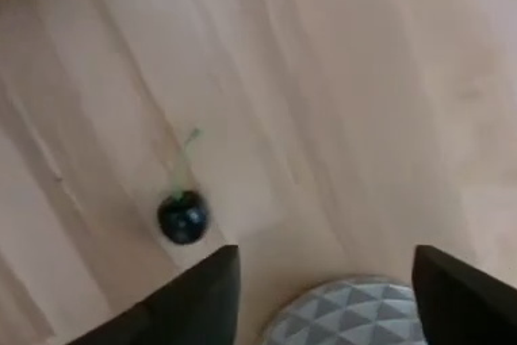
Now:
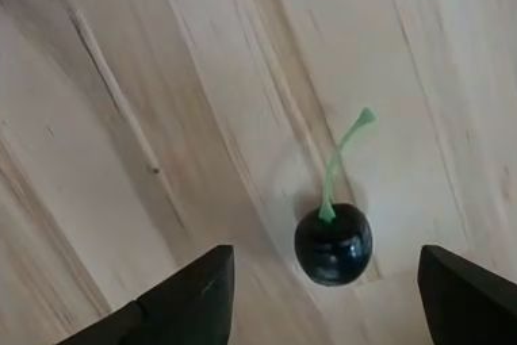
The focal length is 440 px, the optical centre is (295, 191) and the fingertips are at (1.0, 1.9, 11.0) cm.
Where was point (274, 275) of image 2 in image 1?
[145, 243]
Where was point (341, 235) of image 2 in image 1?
[185, 207]
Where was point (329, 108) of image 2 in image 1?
[175, 127]
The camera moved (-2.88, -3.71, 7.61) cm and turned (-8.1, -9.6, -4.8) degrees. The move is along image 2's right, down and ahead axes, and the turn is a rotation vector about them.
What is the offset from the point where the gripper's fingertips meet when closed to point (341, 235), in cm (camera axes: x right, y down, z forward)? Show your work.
Same point in image 1: (185, 207)
Lens distortion: small
Without the rotation = (185, 207) rotated by (8.1, 9.6, 4.8) degrees = (262, 139)
Parallax in y = 139 - 235 = -96 px
Pixels from centre = 139 - 191 = -52 px
Depth = (focal length * move down - pixels from centre * move ahead) / parallax = (440 * (-3.71) - (-52) * 7.61) / (-96) = (-1632.4 - (-395.72)) / (-96) = -1236.68 / (-96) = 12.9 cm
Right of the camera = (x - centre x) * depth / focal length = (341 - 295) * 12.9 / 440 = 1.3 cm
Down from the camera = (y - centre y) * depth / focal length = (235 - 191) * 12.9 / 440 = 1.3 cm
From the fingertips = (right, down, depth) - fingertips = (1.3, 1.3, 12.9) - (1.0, 1.9, 11.0) = (0.3, -0.6, 1.9) cm
Between the fingers? no
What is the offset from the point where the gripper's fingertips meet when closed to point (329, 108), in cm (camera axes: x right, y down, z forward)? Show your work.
Same point in image 1: (175, 127)
Lens distortion: small
Without the rotation = (175, 127) rotated by (8.1, 9.6, 4.8) degrees = (257, 58)
Parallax in x = 257 - 329 = -72 px
Pixels from centre = 257 - 295 = -38 px
Depth = (focal length * move right - pixels from centre * move ahead) / parallax = (440 * (-2.88) - (-38) * 7.61) / (-72) = (-1267.2 - (-289.18)) / (-72) = -978.02 / (-72) = 13.6 cm
Right of the camera = (x - centre x) * depth / focal length = (329 - 295) * 13.6 / 440 = 1.1 cm
Down from the camera = (y - centre y) * depth / focal length = (108 - 191) * 13.6 / 440 = -2.6 cm
From the fingertips = (right, down, depth) - fingertips = (1.1, -2.6, 13.6) - (1.0, 1.9, 11.0) = (0.1, -4.5, 2.6) cm
Between the fingers? no
